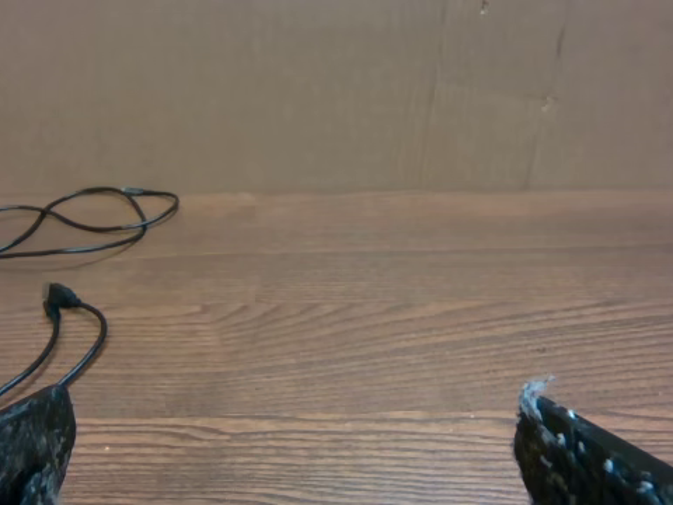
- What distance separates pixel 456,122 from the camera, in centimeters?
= 60
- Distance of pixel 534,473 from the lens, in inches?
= 4
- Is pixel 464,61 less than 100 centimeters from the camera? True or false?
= true
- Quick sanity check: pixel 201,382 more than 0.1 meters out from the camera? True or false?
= true
